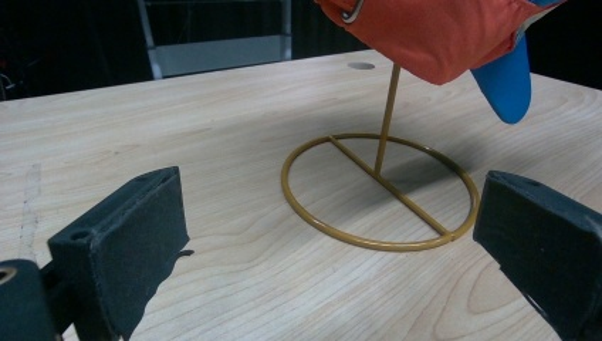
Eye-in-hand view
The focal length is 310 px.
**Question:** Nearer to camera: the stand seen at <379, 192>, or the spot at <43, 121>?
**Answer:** stand seen at <379, 192>

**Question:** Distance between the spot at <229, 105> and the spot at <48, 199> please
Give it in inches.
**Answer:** 8.4

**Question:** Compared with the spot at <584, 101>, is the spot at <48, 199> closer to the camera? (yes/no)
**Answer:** yes

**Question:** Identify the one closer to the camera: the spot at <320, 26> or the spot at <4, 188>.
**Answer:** spot at <4, 188>

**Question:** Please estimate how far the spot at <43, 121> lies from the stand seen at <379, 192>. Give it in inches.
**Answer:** 14.5

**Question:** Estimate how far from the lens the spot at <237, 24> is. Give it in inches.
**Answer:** 76.7

